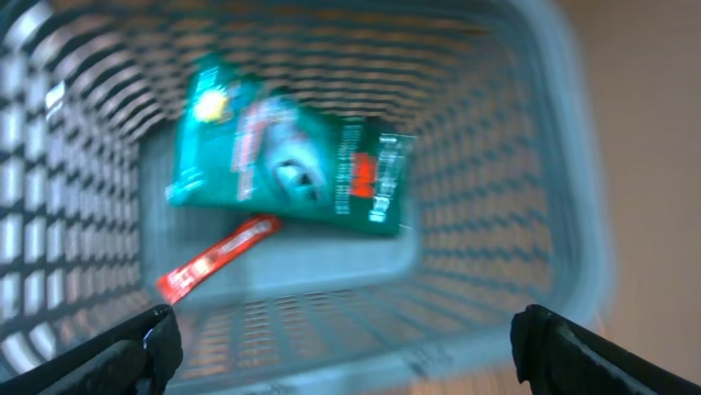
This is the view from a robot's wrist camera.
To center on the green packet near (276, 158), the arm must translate left.
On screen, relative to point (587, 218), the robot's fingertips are lower.
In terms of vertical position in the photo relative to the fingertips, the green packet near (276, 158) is further up.
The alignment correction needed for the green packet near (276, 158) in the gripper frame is 3.1 in left and 2.1 in down.
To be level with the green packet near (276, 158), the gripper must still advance 11.1 in.
